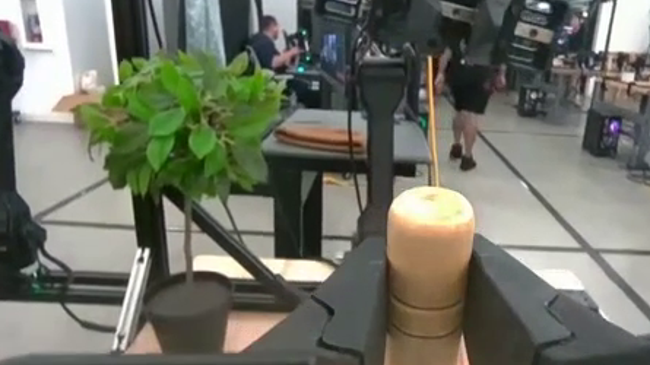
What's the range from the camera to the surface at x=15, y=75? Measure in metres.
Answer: Roughly 0.8 metres from the viewpoint.
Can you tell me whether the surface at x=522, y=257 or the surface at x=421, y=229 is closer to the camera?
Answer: The surface at x=421, y=229 is in front.
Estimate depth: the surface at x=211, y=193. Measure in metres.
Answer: The surface at x=211, y=193 sits about 0.5 metres away.
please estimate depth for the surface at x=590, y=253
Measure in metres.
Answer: 2.9 metres or so.
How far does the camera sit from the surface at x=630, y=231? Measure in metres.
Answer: About 3.2 metres.
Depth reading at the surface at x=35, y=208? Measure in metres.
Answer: About 3.4 metres from the camera.
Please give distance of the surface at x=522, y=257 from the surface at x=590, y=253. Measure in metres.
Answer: Straight line: 0.5 metres.
